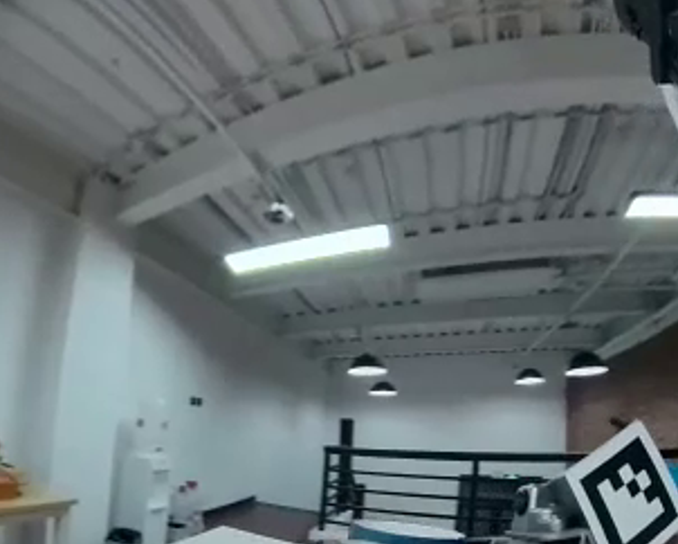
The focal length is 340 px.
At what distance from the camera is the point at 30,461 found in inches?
51.73

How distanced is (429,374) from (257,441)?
3.313 m

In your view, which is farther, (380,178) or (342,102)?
(380,178)

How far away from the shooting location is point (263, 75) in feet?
6.563

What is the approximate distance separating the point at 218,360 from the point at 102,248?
2.374m

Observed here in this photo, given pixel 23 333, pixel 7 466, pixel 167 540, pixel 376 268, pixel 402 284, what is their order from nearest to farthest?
pixel 7 466, pixel 23 333, pixel 167 540, pixel 376 268, pixel 402 284

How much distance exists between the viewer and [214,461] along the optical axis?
11.958 ft

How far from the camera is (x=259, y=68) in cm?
197.3

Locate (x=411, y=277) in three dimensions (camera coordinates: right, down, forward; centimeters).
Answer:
(98.0, 6.0, 498.7)

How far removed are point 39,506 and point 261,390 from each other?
476.0cm

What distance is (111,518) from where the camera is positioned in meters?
1.756

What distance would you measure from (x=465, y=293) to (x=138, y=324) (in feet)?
12.567

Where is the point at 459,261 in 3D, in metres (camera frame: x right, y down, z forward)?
(1.206, -0.128, 3.739)

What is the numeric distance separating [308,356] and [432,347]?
7.550 ft

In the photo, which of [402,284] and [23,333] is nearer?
[23,333]

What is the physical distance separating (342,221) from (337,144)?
1.457 metres

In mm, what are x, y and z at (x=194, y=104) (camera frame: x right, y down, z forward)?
(-822, -1131, 2086)

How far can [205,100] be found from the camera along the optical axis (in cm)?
206.2

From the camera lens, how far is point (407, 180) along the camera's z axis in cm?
311.3

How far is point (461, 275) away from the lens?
4217 mm

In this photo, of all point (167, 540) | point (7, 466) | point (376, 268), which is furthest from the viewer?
point (376, 268)

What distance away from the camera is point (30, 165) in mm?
1797

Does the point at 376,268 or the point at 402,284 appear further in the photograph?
the point at 402,284
